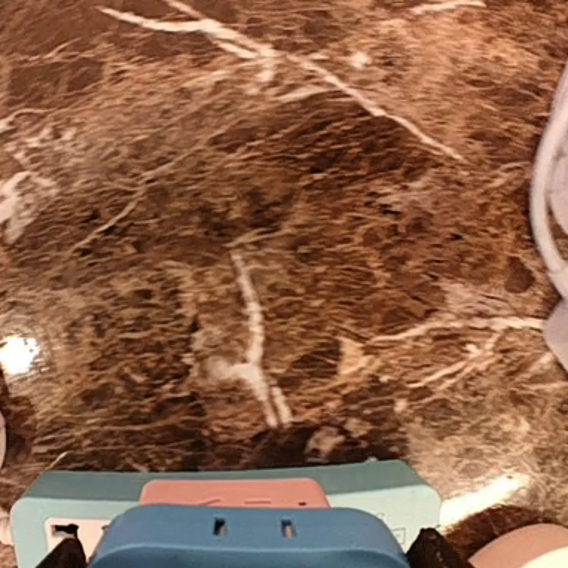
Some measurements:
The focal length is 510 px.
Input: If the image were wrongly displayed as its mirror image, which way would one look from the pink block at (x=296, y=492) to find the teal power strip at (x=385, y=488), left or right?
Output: left
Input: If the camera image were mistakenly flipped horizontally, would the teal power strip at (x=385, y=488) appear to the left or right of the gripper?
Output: left
